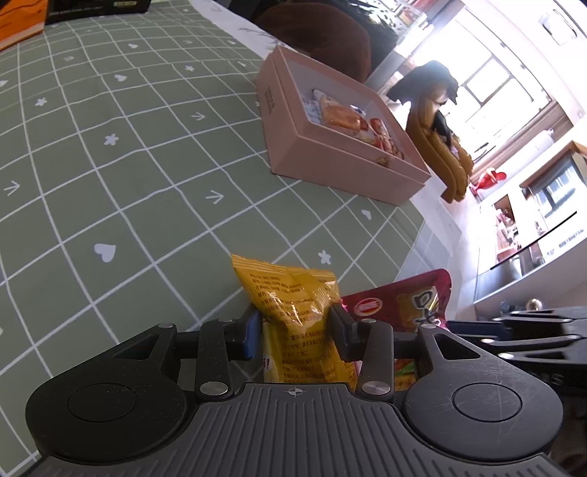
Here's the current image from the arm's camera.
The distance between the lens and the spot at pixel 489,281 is 2037 millimetres.
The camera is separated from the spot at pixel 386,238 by 314 millimetres.
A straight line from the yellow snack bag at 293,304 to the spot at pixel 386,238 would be 213 millimetres long.
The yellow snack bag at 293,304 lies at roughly 135 millimetres from the camera.
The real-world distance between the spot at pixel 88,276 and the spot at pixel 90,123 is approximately 151 millimetres.
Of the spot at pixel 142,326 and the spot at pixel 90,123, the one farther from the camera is the spot at pixel 90,123.
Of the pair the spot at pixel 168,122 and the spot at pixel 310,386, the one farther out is the spot at pixel 168,122.
